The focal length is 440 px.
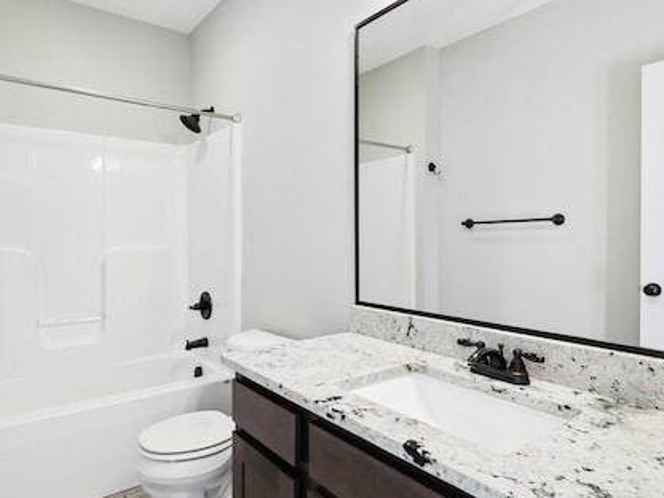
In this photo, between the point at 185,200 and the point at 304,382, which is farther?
the point at 185,200

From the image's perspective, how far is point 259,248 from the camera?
2.25m

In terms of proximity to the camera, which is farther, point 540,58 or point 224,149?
point 224,149

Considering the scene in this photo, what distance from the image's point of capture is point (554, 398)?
0.98 meters

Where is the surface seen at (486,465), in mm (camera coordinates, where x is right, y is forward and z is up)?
(233, 692, -331)

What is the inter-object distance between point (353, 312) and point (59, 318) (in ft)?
6.29

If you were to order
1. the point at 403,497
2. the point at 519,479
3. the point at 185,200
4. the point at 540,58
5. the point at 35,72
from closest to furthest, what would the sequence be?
the point at 519,479 → the point at 403,497 → the point at 540,58 → the point at 35,72 → the point at 185,200

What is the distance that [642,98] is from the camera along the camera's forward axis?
0.99 m

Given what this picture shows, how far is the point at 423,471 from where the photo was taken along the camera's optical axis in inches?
29.6

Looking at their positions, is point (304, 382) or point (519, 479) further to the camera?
point (304, 382)

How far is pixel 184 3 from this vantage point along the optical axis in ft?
8.40

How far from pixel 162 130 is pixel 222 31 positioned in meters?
0.78

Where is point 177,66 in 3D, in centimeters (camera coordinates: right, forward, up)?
(-108, 294, 127)

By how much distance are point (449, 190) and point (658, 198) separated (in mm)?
530

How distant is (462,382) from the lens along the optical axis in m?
1.13

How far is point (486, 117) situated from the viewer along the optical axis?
1.28 meters

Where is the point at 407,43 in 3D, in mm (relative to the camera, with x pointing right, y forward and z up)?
(251, 1480, 696)

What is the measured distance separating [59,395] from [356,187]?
220 cm

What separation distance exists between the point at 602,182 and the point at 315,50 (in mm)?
1279

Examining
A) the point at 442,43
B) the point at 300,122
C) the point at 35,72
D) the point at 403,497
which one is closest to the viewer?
the point at 403,497

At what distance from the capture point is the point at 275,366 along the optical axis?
47.0 inches

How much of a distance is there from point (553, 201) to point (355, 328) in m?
0.80

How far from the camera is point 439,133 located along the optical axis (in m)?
1.40
